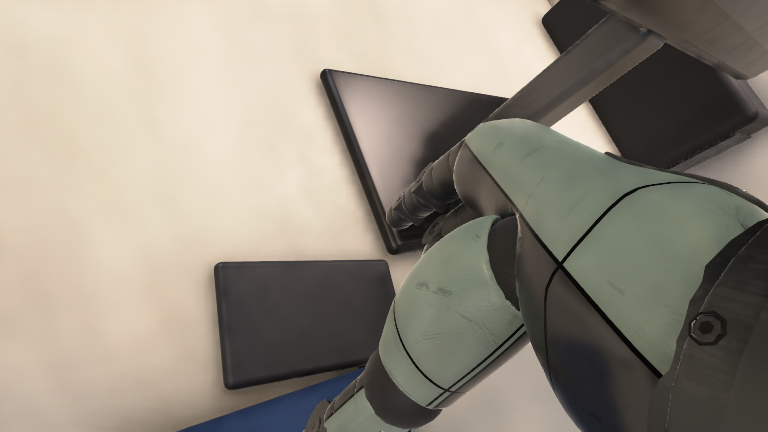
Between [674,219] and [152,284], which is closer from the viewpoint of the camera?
[674,219]

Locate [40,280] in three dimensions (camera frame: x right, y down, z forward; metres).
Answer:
(-0.182, 0.034, 0.229)

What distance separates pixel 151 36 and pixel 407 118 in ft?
0.793

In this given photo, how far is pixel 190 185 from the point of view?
0.301 metres

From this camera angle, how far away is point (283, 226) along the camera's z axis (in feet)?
1.076

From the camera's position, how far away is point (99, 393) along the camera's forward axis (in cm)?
22.1

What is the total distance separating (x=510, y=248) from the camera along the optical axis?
0.282ft

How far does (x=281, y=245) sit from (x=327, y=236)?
0.041 metres

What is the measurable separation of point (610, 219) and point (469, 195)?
0.174 feet

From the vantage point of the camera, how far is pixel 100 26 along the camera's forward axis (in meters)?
0.319

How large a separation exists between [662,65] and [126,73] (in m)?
0.810

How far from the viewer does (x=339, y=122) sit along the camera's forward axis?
40.5cm

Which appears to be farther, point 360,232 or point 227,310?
point 360,232

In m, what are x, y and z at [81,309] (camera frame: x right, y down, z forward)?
(-0.163, 0.050, 0.233)

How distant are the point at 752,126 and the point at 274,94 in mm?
761

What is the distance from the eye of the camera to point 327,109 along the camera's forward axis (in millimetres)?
416

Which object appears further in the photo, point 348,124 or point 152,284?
point 348,124

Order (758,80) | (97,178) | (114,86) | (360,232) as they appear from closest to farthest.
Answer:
(97,178), (114,86), (360,232), (758,80)

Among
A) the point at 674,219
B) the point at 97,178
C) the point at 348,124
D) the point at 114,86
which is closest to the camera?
the point at 674,219

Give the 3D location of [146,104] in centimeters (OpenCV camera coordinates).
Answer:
(-17.1, -8.0, 31.0)

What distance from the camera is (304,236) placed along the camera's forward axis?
0.335 meters

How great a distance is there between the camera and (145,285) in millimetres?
256

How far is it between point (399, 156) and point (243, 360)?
0.239 m
